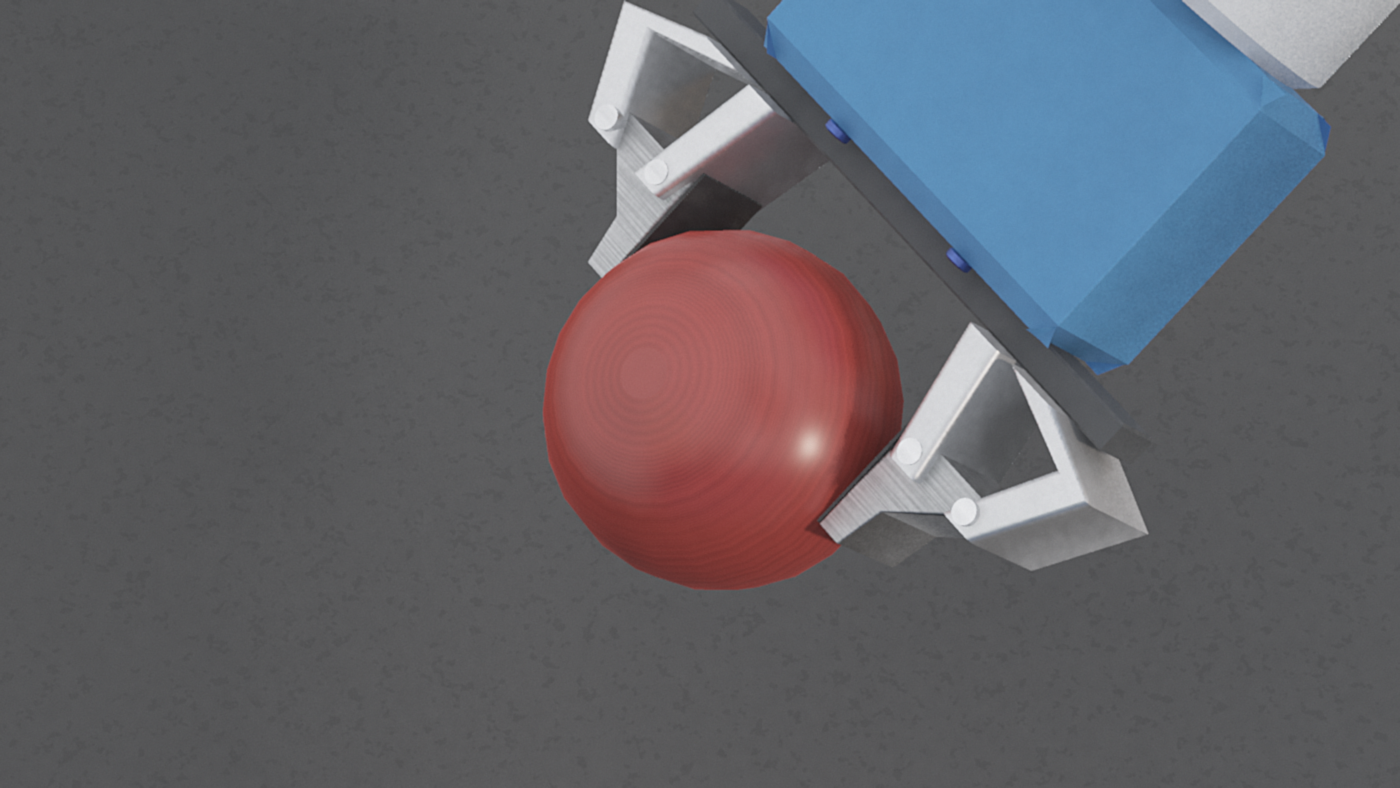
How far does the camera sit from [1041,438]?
40.98 inches

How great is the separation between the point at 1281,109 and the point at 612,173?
0.23 metres

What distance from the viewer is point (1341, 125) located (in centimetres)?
108.8

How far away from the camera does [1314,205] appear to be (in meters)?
1.07

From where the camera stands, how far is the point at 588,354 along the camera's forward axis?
2.962 feet

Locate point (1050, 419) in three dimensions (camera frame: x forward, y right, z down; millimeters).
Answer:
(881, 57, 4)

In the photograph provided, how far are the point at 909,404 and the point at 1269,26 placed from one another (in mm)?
188

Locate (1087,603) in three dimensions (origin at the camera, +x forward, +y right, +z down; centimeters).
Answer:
(101.7, 7.3, 4.0)

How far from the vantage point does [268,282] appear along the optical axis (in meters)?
1.06

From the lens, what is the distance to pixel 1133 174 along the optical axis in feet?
2.89

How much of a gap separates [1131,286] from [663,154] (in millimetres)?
89

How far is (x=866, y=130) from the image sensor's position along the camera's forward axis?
0.91 m

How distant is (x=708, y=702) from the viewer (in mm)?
1004

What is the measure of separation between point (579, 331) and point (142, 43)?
0.22m

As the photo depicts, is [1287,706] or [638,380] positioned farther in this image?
[1287,706]

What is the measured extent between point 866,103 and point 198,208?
211 millimetres

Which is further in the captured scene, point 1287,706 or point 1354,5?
point 1287,706

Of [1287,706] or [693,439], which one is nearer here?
[693,439]

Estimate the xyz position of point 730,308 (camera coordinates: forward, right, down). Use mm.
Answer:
(895, 5, -14)

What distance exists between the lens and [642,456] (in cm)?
89.4

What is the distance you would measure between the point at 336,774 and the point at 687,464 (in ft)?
0.44
